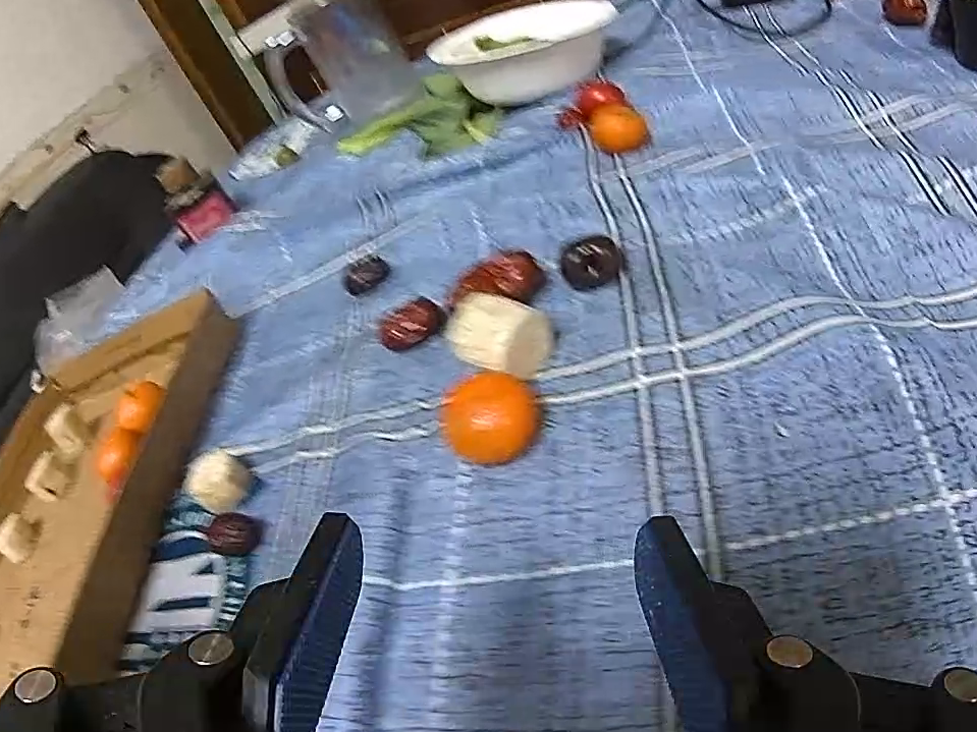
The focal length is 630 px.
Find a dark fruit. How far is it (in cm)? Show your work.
Pixel: (592, 262)
Endpoints: (562, 272), (622, 250)
Size in pixels = √((622 − 562)² + (272 − 250)²) = 64 px
Physical size ≈ 2.8 cm
Depth = focal length × physical size / size in pixels = 630 × 2.8 / 64 = 27.6 cm
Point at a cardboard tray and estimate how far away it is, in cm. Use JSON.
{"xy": [37, 593], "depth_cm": 27.9}
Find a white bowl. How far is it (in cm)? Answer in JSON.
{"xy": [557, 50], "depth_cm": 40.9}
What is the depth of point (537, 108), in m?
0.443
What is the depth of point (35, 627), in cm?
25.9
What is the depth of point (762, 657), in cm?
7.2
